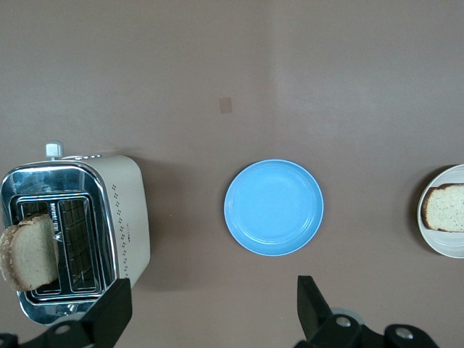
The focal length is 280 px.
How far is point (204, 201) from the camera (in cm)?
58.1
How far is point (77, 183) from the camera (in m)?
0.388
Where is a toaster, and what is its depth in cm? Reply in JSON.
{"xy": [90, 195], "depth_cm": 39.2}
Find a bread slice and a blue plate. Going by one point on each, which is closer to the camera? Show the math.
Bread slice: pixel (27, 244), depth ≈ 38.0 cm
Blue plate: pixel (274, 202), depth ≈ 57.5 cm
Compare the depths: 38.0 < 57.5
Closer to the camera: bread slice
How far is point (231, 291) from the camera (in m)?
0.609
